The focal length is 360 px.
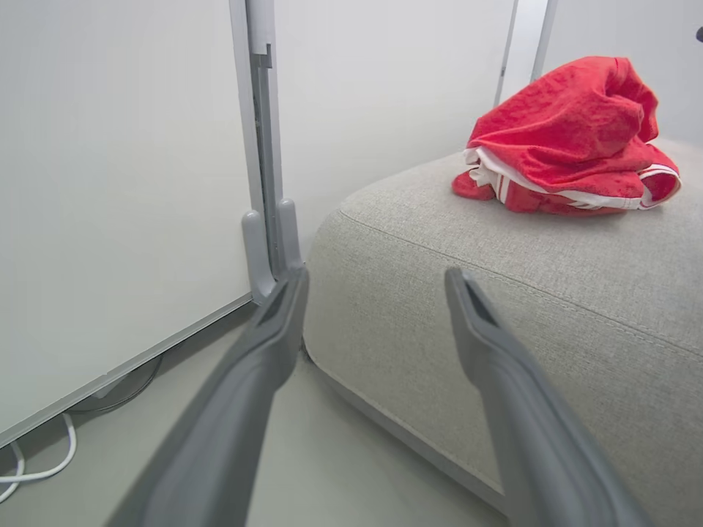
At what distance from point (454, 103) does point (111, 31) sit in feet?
3.103

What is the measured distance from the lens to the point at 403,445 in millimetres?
531

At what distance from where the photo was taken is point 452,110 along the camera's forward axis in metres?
1.106

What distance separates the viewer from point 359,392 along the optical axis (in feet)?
1.523

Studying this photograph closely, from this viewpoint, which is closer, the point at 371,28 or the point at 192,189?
the point at 192,189

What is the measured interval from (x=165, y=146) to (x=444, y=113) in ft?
2.758

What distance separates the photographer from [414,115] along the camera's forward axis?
0.949m

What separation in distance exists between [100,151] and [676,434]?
0.625 m

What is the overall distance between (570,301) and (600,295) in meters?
0.023

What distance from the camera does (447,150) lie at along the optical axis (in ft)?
3.885

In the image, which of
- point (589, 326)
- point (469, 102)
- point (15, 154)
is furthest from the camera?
point (469, 102)

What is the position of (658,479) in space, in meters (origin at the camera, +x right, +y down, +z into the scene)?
(0.226, 0.161, 0.238)

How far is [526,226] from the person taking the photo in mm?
337

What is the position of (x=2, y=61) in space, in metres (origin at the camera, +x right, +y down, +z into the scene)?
(-0.337, -0.195, 0.352)

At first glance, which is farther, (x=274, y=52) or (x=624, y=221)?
(x=274, y=52)

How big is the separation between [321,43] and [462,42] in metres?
0.582

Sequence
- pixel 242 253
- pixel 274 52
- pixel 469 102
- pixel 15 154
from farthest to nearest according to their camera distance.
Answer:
pixel 469 102, pixel 242 253, pixel 274 52, pixel 15 154

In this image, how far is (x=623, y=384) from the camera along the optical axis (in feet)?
0.799

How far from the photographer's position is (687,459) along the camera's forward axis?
22.2 centimetres

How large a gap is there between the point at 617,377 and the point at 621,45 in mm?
1184

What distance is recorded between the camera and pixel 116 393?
0.610 m

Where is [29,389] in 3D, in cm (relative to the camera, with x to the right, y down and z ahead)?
(-40.3, 15.9, 47.7)

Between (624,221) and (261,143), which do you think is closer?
(624,221)
